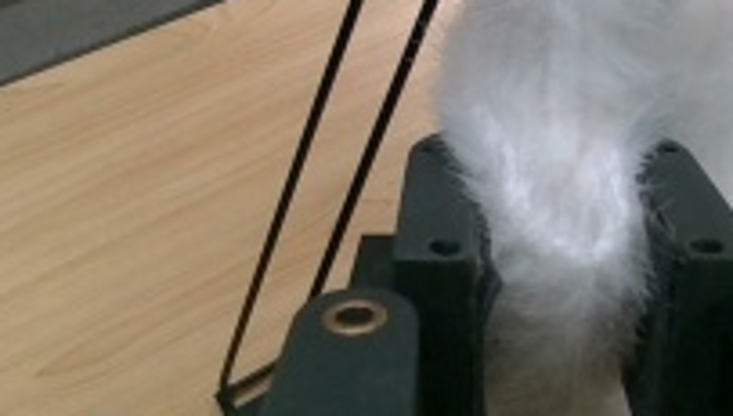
Q1. camera to the spot at column 496, row 388 distance pls
In m, please. Roughly is fine.
A1. 0.09 meters

Q2. camera to the spot at column 615, row 121 distance pls
In m, please. Roughly is fine.
A2. 0.09 meters

Q3. camera to the spot at column 120, row 305 distance pls
In m, please. Roughly is fine.
A3. 0.34 meters

Q4. camera to the spot at column 500, row 244 distance pls
In m, please. Roughly is fine.
A4. 0.08 meters

Q5. camera to the spot at column 597, row 12 distance pls
In m, please. Roughly is fine.
A5. 0.08 meters

Q6. camera to the spot at column 272, row 16 distance pls
In m, please. Roughly is fine.
A6. 0.46 meters

Q7. Camera-to-spot at column 550, row 356 range, in m? Roughly is fine.
A7. 0.09 meters

Q8. Next, the distance between the spot at column 597, row 12 and the spot at column 120, row 305. In m, please. Roughly is fine.
A8. 0.29 meters

